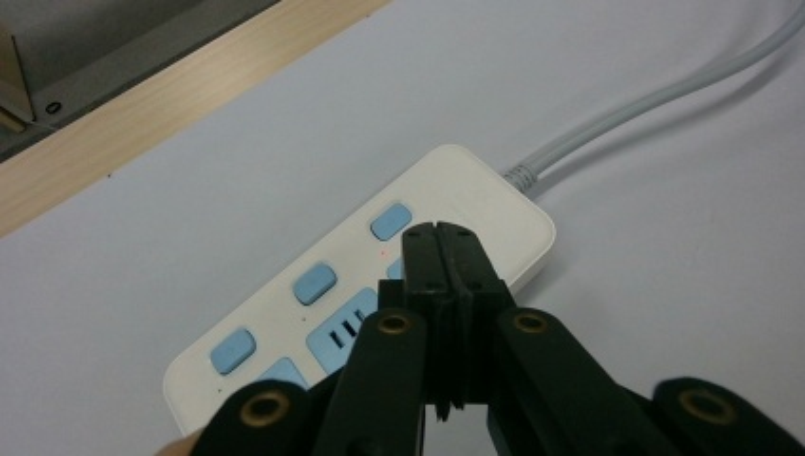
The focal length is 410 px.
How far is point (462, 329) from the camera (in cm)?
7.9
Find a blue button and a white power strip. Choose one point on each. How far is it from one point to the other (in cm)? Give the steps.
Blue button: at (392, 219), depth ~ 18.4 cm
White power strip: at (475, 196), depth ~ 18.4 cm
Offset across the image ~ 3.9 cm
Depth offset = 18.4 - 18.4 = 0.0 cm
Total distance = sqrt(offset across the image**2 + depth offset**2) = sqrt(3.9**2 + 0.0**2) = 3.9 cm
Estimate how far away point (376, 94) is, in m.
0.261
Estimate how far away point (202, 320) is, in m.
0.210
